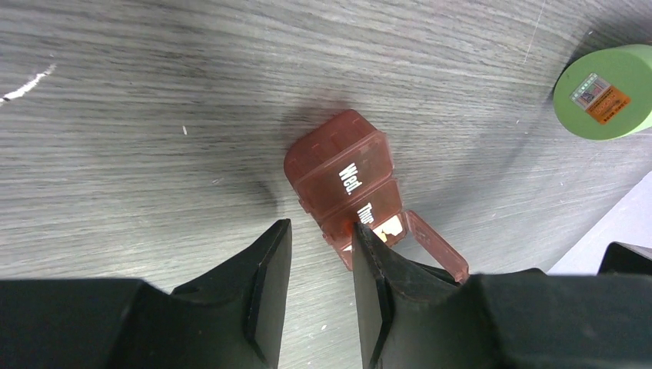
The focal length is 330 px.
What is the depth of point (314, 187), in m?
0.123
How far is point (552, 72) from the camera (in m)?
0.192
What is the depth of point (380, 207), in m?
0.148
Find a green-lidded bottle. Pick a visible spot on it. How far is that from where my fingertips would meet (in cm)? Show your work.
Where the fingertips would meet: pixel (318, 226), depth ≈ 14.9 cm
Green-lidded bottle: pixel (603, 88), depth ≈ 18.2 cm
Forward = object depth - fingertip depth = 18.2 - 14.9 = 3.3 cm
Right of the fingertips ≈ 15.7 cm
Down from the fingertips ≈ -7.2 cm
Distance = √(forward² + right² + down²) = √(3.3² + 15.7² + (-7.2)²) = 17.6 cm
